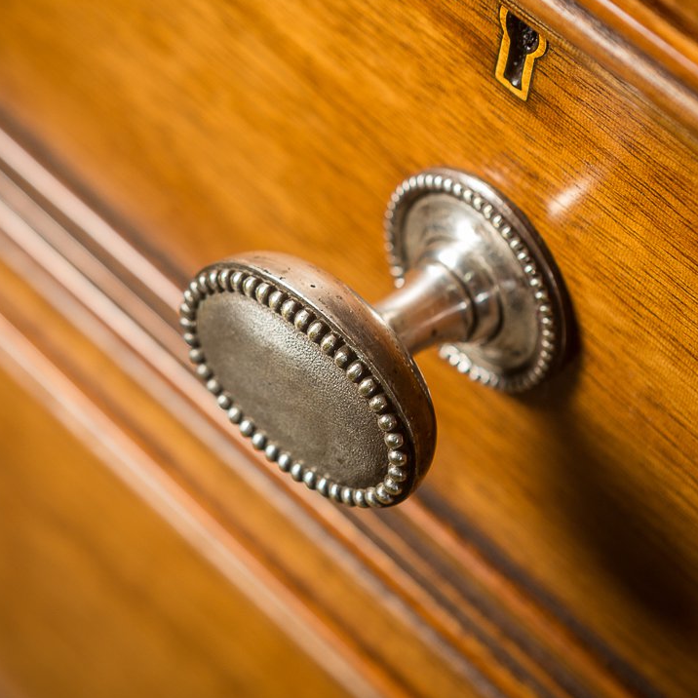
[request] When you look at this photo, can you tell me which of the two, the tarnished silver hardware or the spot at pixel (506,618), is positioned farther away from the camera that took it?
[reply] spot at pixel (506,618)
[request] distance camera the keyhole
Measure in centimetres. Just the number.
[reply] 35.4
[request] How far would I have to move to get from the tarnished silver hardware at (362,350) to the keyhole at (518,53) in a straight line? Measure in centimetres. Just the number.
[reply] 5.9
